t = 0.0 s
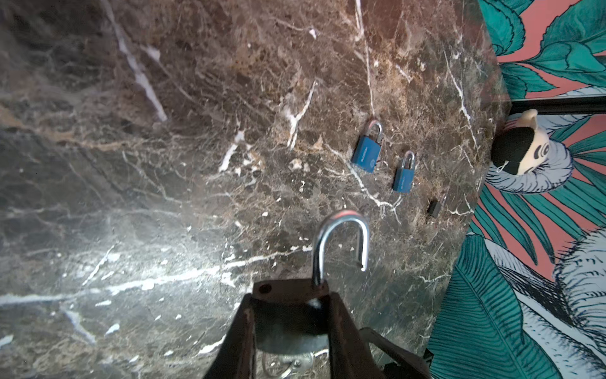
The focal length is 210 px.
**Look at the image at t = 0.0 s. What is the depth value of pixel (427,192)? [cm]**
It's 41.3 centimeters away.

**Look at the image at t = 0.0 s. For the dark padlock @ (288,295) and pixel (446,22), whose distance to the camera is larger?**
That's pixel (446,22).

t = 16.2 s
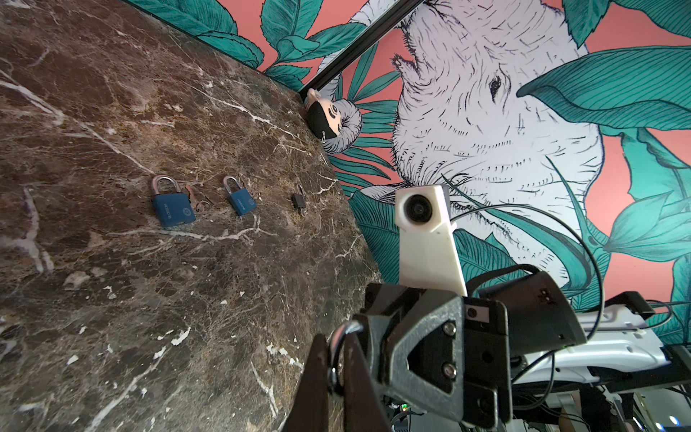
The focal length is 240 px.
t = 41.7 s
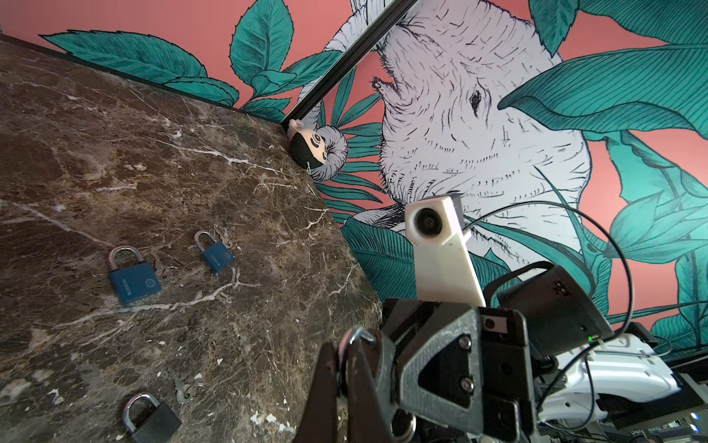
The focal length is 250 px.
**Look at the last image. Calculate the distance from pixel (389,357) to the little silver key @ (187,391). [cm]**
Somewhere around 27.8 centimeters.

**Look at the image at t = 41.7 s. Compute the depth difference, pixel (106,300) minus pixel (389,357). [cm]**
I'd say 14.7 centimeters.

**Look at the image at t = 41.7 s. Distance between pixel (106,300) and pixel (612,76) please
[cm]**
It's about 92.6 centimeters.

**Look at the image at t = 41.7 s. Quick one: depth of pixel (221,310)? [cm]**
It's 34.8 centimeters away.

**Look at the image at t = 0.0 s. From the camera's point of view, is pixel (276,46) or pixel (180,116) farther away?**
It's pixel (276,46).

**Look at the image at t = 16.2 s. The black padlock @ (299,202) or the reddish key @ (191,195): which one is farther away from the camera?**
The black padlock is the more distant one.

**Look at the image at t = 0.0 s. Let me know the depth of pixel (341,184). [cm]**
Roughly 27.6 centimeters.

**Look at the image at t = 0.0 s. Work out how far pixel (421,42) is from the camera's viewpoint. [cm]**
Looks like 30.9 centimeters.

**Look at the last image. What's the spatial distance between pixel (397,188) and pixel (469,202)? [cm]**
The distance is about 19.8 centimeters.

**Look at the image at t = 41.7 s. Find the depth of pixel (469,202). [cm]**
Its depth is about 66.6 centimeters.

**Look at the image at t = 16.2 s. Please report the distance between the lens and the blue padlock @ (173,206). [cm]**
29.0 centimeters.

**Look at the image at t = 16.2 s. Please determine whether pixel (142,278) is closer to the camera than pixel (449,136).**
yep

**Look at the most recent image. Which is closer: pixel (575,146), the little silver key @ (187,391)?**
Should be the little silver key @ (187,391).

